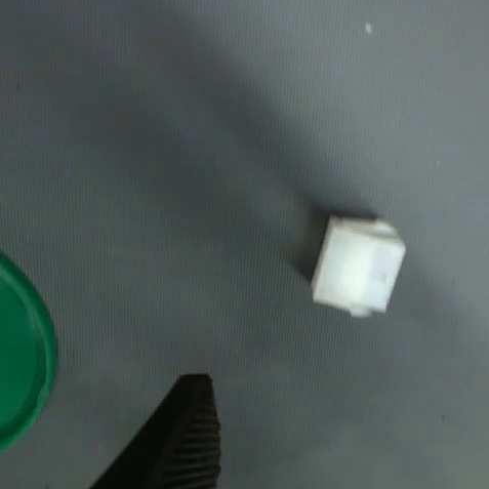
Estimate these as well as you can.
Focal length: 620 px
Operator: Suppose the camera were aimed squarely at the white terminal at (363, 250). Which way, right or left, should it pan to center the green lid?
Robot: Left.
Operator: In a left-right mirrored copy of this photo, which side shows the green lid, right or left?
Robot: Right.
